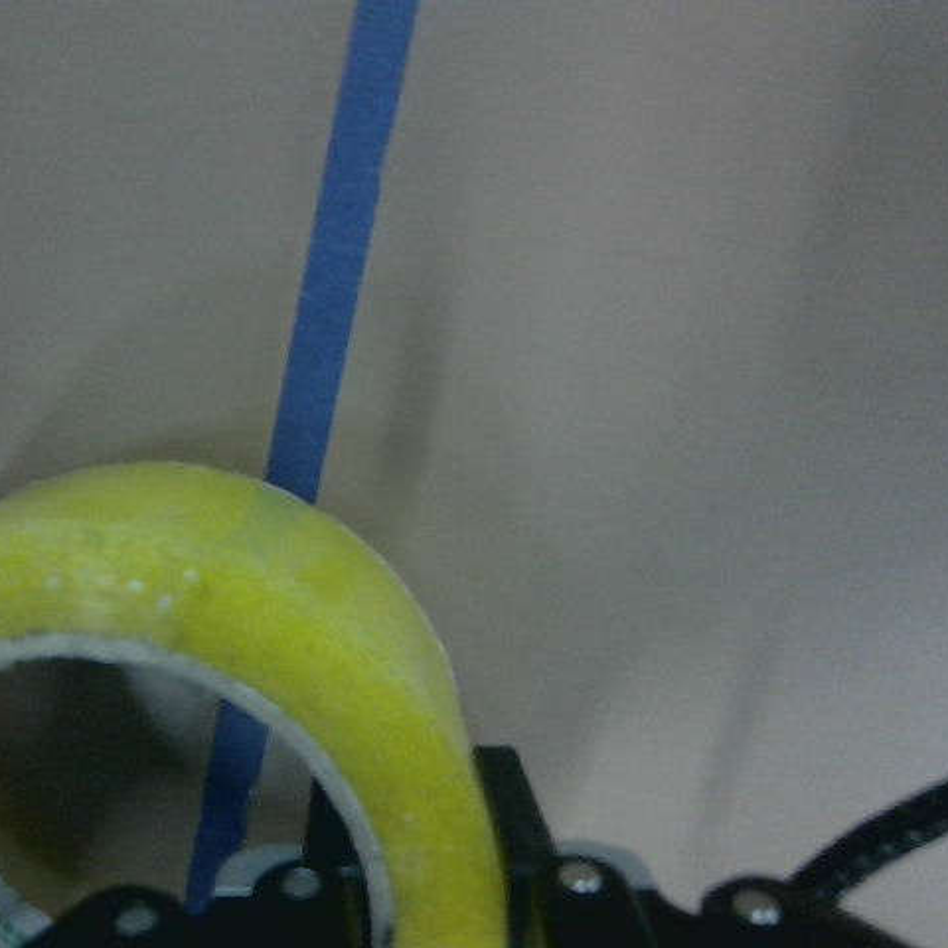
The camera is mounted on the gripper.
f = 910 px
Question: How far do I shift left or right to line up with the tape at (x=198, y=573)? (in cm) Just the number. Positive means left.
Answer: 3.0

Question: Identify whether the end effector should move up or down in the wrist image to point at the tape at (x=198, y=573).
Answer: up

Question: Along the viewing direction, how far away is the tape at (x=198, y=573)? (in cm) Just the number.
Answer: 10.9

